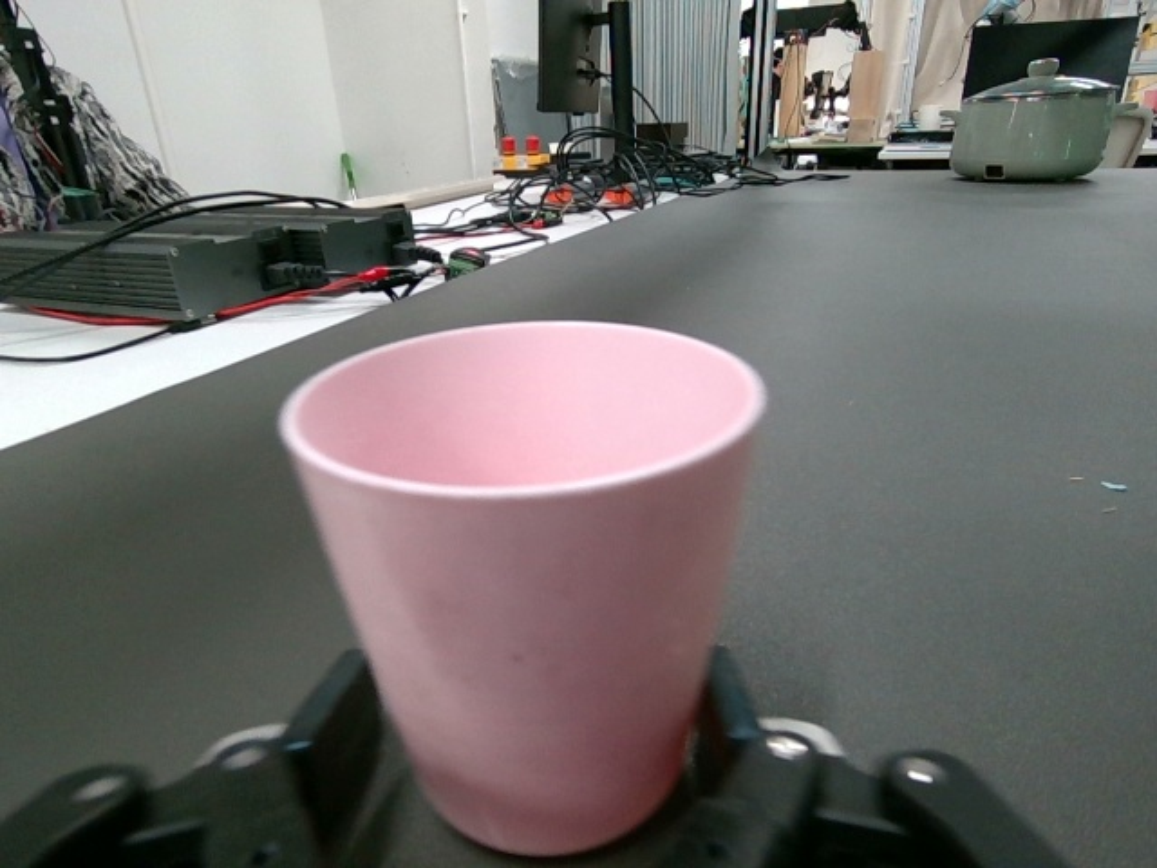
the pink cup at (476,595) camera distance	9.1 cm
the pink cup at (476,595) grasp width	6.2 cm
max dimension of the pink cup at (476,595)	9.8 cm
